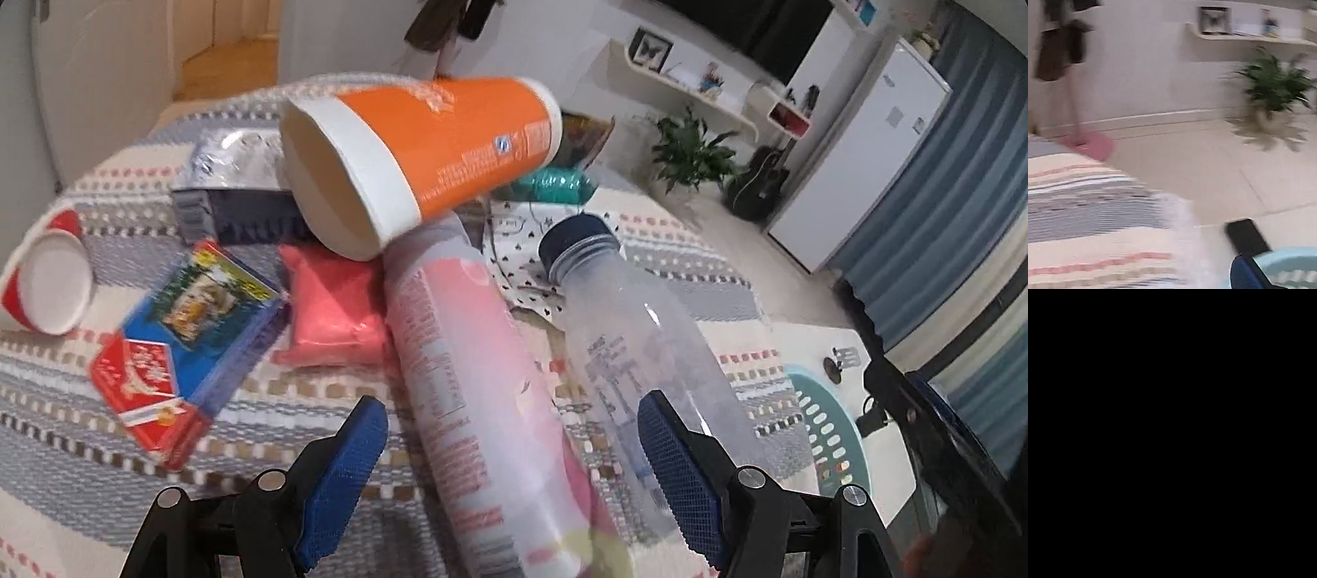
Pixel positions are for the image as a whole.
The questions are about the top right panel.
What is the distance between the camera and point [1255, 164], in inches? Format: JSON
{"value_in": 62.2}
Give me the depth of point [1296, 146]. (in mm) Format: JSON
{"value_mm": 1764}
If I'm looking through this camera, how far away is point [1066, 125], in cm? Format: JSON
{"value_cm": 177.6}
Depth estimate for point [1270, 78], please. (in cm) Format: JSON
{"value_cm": 164.3}
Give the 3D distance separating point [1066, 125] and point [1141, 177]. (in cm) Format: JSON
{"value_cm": 66.3}
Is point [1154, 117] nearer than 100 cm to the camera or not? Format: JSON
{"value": false}
